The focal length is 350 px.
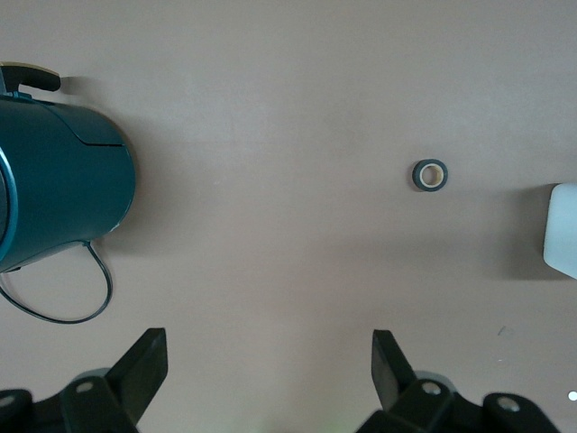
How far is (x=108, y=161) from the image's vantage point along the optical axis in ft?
1.71

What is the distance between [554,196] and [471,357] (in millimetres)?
315

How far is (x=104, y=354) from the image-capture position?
0.67 meters

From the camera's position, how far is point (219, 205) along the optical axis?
607 mm

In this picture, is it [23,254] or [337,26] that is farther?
[337,26]

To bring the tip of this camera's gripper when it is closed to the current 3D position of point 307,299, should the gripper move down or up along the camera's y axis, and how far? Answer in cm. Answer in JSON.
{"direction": "down", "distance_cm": 7.9}

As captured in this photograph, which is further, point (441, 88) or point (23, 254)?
point (441, 88)

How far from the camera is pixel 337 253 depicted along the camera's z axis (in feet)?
2.01

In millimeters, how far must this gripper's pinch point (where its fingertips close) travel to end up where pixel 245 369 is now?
551

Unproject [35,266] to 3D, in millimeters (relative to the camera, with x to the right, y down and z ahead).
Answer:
(-476, 86, 644)

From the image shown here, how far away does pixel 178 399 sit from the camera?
2.238ft

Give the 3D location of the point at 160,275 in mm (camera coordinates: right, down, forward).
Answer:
(-238, 101, 636)

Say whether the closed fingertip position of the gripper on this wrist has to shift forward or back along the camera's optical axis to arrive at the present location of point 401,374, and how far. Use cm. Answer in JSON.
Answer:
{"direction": "back", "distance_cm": 4.9}

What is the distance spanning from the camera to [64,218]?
0.44 meters

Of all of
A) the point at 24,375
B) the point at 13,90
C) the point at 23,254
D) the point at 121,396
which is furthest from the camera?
the point at 24,375

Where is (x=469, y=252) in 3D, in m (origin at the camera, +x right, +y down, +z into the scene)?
(0.307, 0.055, 0.600)

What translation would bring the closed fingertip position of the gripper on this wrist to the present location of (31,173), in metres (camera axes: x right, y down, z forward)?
(-0.273, -0.113, 0.212)

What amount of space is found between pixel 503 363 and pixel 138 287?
686 mm

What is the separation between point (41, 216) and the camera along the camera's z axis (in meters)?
0.40

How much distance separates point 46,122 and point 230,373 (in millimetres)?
512

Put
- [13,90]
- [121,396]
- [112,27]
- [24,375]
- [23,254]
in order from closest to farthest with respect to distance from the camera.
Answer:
[121,396] < [23,254] < [13,90] < [112,27] < [24,375]

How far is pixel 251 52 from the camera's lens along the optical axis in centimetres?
55.9

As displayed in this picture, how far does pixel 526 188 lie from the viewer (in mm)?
575

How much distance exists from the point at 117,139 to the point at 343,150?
0.37 metres

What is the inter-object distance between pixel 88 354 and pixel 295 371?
402mm

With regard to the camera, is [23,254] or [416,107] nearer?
[23,254]

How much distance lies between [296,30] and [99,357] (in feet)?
2.28
